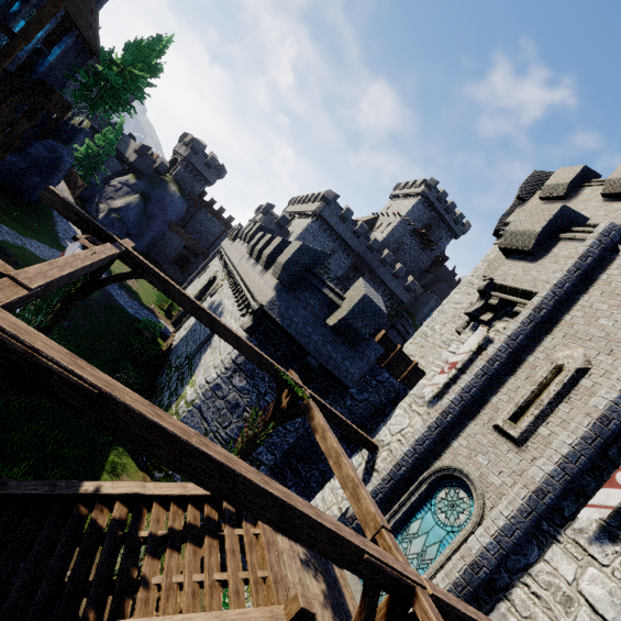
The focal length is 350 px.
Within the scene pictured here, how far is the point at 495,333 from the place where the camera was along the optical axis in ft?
36.8

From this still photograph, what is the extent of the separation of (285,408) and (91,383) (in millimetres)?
7612

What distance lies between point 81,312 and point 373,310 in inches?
709

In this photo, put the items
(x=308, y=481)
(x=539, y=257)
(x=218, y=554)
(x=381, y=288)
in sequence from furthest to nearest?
(x=381, y=288), (x=308, y=481), (x=539, y=257), (x=218, y=554)

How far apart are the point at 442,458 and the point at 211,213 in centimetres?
5505

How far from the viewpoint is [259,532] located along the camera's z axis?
812 centimetres

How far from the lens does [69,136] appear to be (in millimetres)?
33258

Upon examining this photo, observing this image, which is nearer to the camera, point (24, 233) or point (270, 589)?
point (270, 589)

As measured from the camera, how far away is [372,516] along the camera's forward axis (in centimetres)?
597

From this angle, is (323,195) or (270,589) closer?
(270,589)

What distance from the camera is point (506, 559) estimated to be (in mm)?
7305

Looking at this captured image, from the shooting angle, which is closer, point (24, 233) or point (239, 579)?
point (239, 579)

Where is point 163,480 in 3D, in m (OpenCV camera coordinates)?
(-6.08, 6.97, 14.58)

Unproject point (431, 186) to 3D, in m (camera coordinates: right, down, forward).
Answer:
(19.34, -20.06, 56.32)

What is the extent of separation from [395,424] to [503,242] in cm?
728

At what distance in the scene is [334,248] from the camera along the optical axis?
4912 centimetres

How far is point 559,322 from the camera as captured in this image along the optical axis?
986cm

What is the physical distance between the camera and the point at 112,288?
95.0 feet

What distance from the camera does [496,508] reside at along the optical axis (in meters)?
7.81

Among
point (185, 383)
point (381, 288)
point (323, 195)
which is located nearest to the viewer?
point (185, 383)

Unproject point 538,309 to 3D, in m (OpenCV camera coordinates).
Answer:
(6.35, -0.06, 10.04)

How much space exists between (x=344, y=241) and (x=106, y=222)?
31304mm

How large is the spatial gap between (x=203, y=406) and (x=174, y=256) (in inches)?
1604
